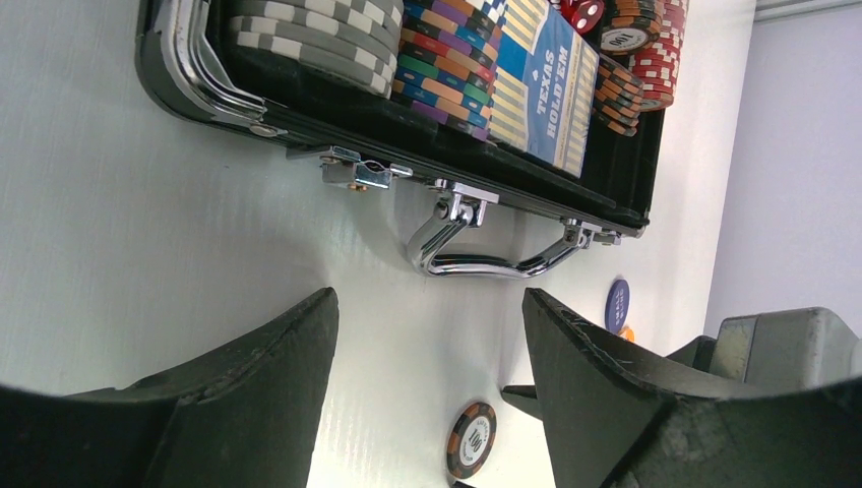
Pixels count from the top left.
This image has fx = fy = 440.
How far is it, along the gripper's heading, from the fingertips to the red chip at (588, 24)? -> It's 13.7 cm.
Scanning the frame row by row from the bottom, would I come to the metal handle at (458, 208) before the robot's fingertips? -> No.
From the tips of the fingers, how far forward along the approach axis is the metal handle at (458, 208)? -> Approx. 2.5 cm.
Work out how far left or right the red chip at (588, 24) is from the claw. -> 7.8 cm right, more or less.
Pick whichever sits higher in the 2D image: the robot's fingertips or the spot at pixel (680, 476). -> In the 2D image, the robot's fingertips appear higher than the spot at pixel (680, 476).
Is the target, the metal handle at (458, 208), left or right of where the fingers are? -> The metal handle at (458, 208)? right.
